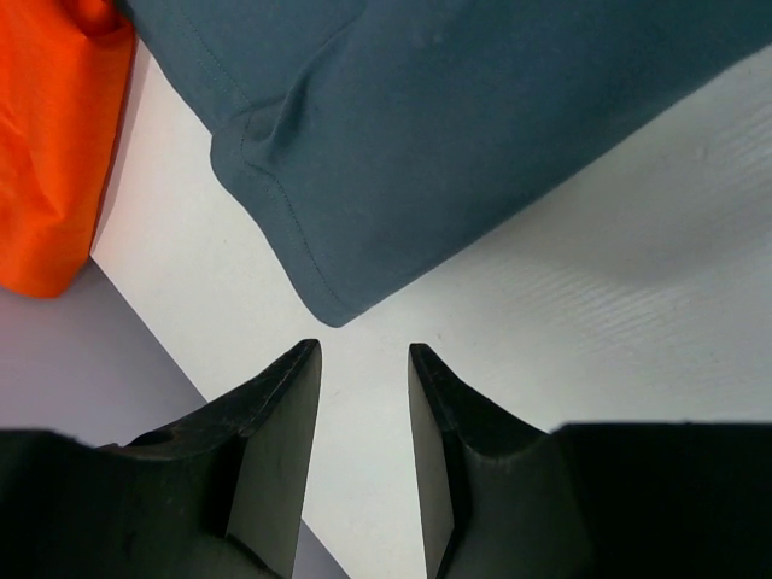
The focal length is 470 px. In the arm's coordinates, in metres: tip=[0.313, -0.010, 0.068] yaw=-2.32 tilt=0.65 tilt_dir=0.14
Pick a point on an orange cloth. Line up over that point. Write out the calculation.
Orange cloth: at (65, 48)
Where the gripper would land: (438, 282)
Offset right in the picture ≈ -0.158 m
Offset up in the picture ≈ 0.086 m
Picture right, in the arm's axes = (cos(yaw), sin(yaw)) = (cos(-2.32), sin(-2.32)) = (-0.681, -0.732)
Picture up, in the arm's axes = (-sin(yaw), cos(yaw)) = (0.732, -0.681)
Move = offset right × picture right + offset up × picture up = -0.158 × (-0.681, -0.732) + 0.086 × (0.732, -0.681) = (0.171, 0.057) m
New position = tip + move = (0.313, -0.010) + (0.171, 0.057) = (0.484, 0.047) m
Distance to move = √(0.171² + 0.057²) = 0.180 m
Lined up already (within 0.02 m)? 0.180 ≥ 0.02, so no
